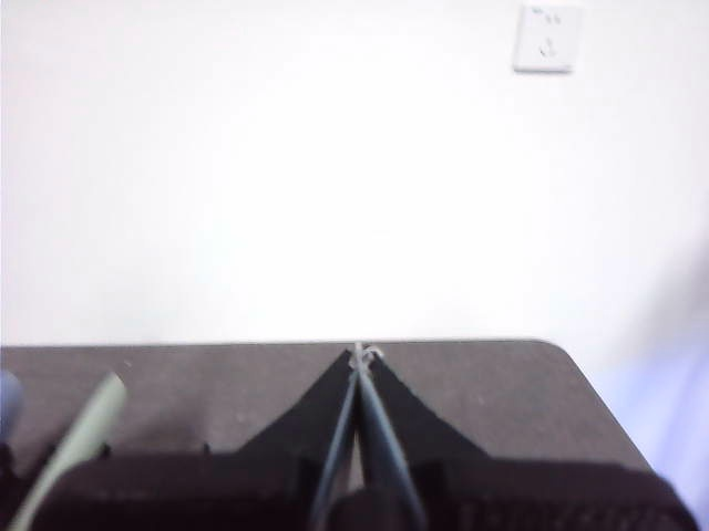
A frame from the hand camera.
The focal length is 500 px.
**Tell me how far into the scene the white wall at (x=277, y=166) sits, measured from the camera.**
0.764 metres

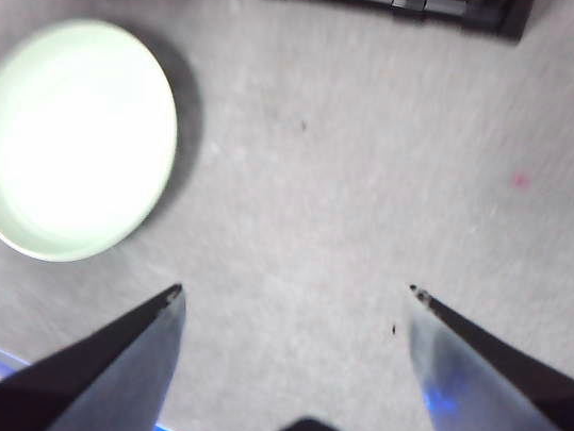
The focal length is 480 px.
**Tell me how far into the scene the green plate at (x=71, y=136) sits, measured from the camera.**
0.425 metres

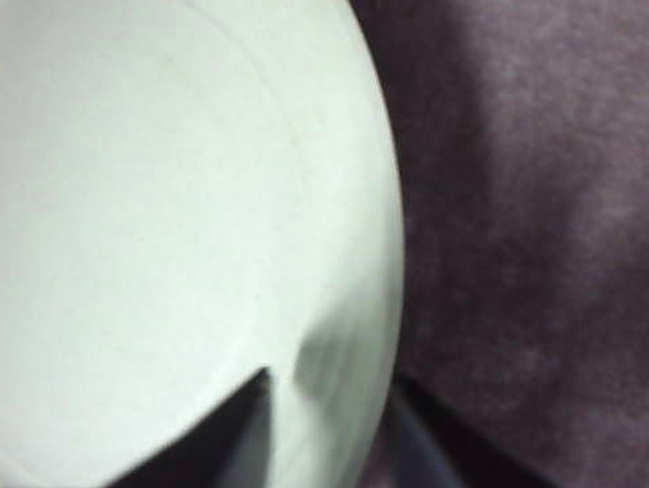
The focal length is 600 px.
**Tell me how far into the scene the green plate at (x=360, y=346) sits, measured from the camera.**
0.119 metres

